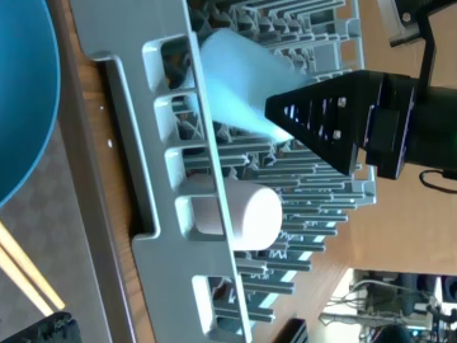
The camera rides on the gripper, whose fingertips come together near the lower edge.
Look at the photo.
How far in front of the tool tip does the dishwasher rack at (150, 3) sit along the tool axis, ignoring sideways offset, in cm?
About 24.4 cm
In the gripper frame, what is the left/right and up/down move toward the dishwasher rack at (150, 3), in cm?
8.4 cm to the left, then 6.1 cm up
